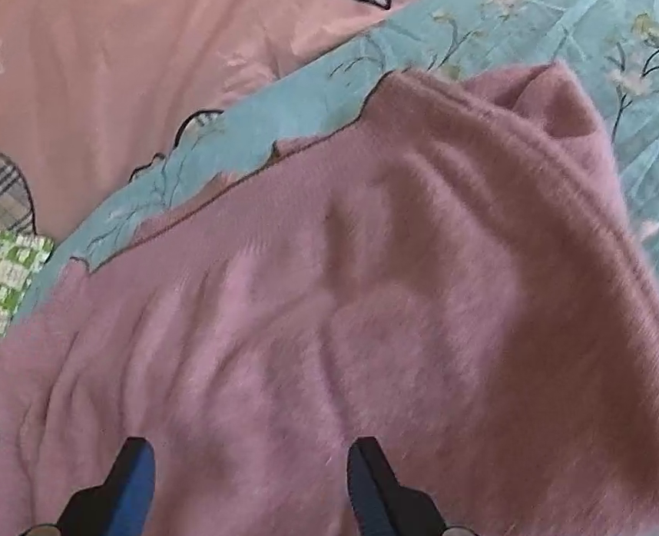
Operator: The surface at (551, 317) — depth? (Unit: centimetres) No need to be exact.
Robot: Somewhere near 15 cm.
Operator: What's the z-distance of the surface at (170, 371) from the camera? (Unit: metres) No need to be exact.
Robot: About 0.27 m.
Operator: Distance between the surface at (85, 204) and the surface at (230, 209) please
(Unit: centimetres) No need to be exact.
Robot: About 34 cm, straight-line.
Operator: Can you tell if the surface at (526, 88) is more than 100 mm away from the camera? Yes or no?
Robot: yes
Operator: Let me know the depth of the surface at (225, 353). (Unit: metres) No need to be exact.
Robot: Roughly 0.26 m from the viewpoint.
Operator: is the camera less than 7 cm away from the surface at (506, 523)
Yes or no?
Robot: no
